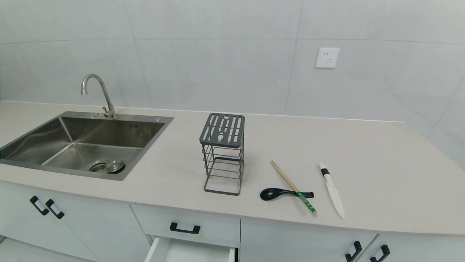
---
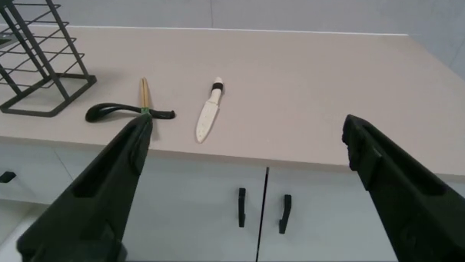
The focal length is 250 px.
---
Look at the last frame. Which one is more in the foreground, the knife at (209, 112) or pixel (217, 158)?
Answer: In the depth comparison of the knife at (209, 112) and pixel (217, 158), the closer one is pixel (217, 158).
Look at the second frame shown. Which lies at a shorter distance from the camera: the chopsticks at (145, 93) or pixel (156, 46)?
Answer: When the chopsticks at (145, 93) and pixel (156, 46) are compared by distance to the camera, the closer is the chopsticks at (145, 93).
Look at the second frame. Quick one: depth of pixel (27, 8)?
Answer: Along the camera's viewing axis, pixel (27, 8) is 902 mm out.
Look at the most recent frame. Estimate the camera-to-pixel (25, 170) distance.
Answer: The range from the camera to pixel (25, 170) is 518 mm.
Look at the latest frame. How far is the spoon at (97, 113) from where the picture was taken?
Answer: The distance from the camera to the spoon at (97, 113) is 450 mm.
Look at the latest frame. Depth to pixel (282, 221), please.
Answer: The distance from the camera to pixel (282, 221) is 495 mm.
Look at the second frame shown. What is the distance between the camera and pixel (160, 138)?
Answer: Pixel (160, 138) sits 422 mm from the camera.
